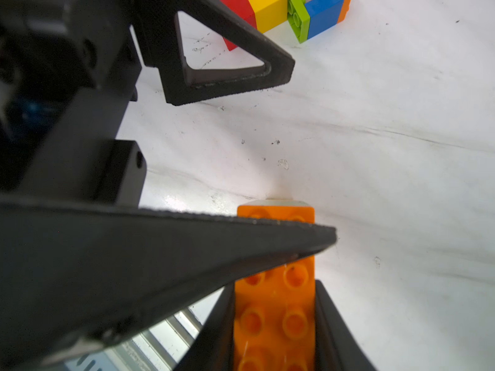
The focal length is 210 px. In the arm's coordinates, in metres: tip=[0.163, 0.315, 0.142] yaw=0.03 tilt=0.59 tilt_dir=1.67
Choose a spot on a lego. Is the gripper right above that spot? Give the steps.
Lego: pixel (275, 295)
Going straight down, the gripper lands at: (275, 296)
Gap right in the picture ≈ 0.001 m
Gap up in the picture ≈ 0.007 m
Picture right, in the arm's axes = (cos(yaw), sin(yaw)) = (cos(0.03), sin(0.03)) = (1.000, 0.030)
Picture up, in the arm's axes = (-sin(yaw), cos(yaw)) = (-0.030, 1.000)
Move = gap right * picture right + gap up * picture up = 0.001 * (1.000, 0.030) + 0.007 * (-0.030, 1.000) = (0.001, 0.007) m
Goal = tip + move = (0.163, 0.315) + (0.001, 0.007) = (0.164, 0.322) m
Distance to move = sqrt(0.001^2 + 0.007^2) = 0.007 m
Lined up (within 0.02 m)? 0.007 < 0.02, so yes
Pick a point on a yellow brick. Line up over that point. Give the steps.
Yellow brick: pixel (267, 18)
Going straight down, the gripper lands at: (275, 296)
Gap right in the picture ≈ -0.014 m
Gap up in the picture ≈ 0.225 m
Picture right, in the arm's axes = (cos(yaw), sin(yaw)) = (cos(0.03), sin(0.03)) = (1.000, 0.030)
Picture up, in the arm's axes = (-sin(yaw), cos(yaw)) = (-0.030, 1.000)
Move = gap right * picture right + gap up * picture up = -0.014 * (1.000, 0.030) + 0.225 * (-0.030, 1.000) = (-0.021, 0.225) m
Goal = tip + move = (0.163, 0.315) + (-0.021, 0.225) = (0.142, 0.540) m
Distance to move = sqrt((-0.021)^2 + 0.225^2) = 0.226 m
Already lined up (within 0.02 m)? 0.226 >= 0.02, so no
